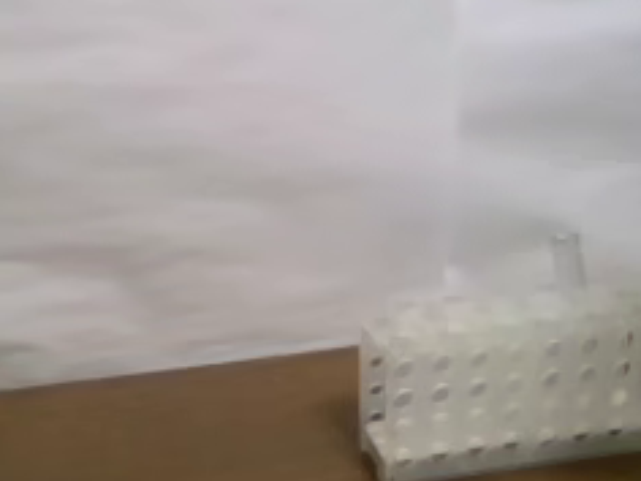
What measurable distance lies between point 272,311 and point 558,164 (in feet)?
0.796

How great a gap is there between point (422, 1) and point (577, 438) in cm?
30.3

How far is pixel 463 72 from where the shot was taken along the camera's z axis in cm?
65.5

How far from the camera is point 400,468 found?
1.751 ft

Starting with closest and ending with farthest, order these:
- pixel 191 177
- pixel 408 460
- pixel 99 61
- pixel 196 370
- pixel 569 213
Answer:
1. pixel 408 460
2. pixel 99 61
3. pixel 191 177
4. pixel 196 370
5. pixel 569 213

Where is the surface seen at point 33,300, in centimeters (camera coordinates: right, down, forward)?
(-20.9, 4.4, 61.8)

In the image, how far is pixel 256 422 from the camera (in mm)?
606

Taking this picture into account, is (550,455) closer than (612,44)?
Yes

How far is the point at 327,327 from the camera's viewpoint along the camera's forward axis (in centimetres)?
69.4

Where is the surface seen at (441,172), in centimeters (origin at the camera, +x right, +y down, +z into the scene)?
(8.6, -5.1, 67.7)

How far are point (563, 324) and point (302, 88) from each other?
23.2 cm

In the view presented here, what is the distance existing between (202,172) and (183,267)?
73 mm

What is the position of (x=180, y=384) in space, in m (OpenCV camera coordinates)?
(-0.106, 0.108, 0.654)

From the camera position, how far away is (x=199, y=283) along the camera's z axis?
0.651 metres

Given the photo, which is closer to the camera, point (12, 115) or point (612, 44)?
point (12, 115)

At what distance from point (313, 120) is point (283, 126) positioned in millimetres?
22

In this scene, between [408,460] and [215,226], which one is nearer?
[408,460]

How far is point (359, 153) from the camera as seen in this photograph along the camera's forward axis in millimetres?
652

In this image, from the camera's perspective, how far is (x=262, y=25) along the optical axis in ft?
1.966

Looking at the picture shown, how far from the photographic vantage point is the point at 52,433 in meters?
0.586

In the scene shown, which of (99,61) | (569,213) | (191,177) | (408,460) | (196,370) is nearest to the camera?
(408,460)

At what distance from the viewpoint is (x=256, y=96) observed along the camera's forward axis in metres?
0.615

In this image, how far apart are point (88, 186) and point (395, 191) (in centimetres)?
22.7
